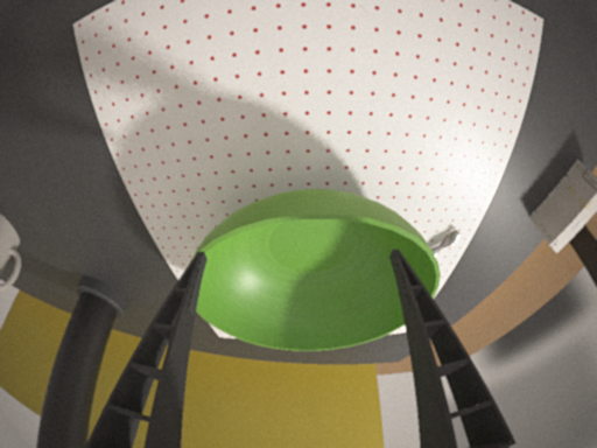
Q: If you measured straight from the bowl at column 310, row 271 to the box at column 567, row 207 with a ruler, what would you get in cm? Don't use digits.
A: twenty-seven centimetres
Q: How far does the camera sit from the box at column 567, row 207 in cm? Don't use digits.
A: fifteen centimetres
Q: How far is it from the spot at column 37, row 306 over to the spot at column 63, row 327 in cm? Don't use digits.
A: fifteen centimetres
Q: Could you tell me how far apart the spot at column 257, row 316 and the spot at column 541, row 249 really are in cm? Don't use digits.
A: two hundred eighty centimetres
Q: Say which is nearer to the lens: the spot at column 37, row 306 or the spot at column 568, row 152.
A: the spot at column 568, row 152
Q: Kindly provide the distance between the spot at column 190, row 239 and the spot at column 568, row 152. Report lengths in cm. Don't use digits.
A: thirty-seven centimetres
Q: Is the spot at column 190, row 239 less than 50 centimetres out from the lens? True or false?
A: true
